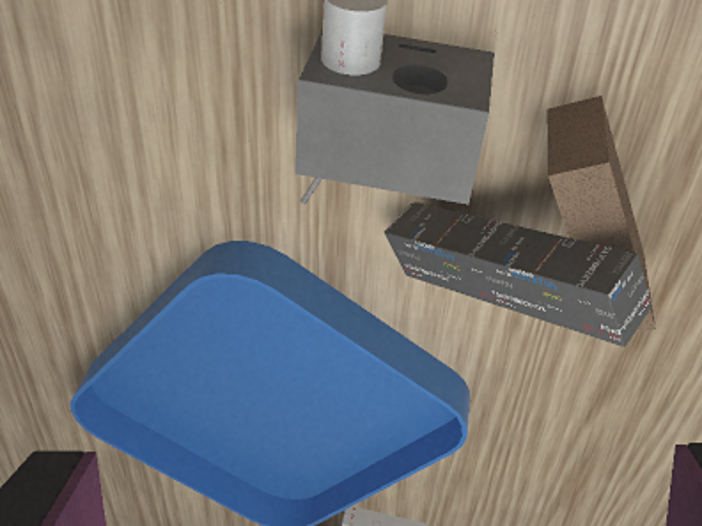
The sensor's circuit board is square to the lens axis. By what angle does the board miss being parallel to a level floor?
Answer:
45 degrees
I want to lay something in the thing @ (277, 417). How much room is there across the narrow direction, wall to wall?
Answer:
259 millimeters
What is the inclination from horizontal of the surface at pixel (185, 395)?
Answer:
0 degrees
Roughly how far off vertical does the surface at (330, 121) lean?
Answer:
90 degrees
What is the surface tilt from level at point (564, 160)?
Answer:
90 degrees
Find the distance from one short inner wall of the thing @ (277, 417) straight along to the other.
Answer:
288 millimeters
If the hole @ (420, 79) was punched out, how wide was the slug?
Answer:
31 millimeters
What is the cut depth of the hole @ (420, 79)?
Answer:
13 millimeters
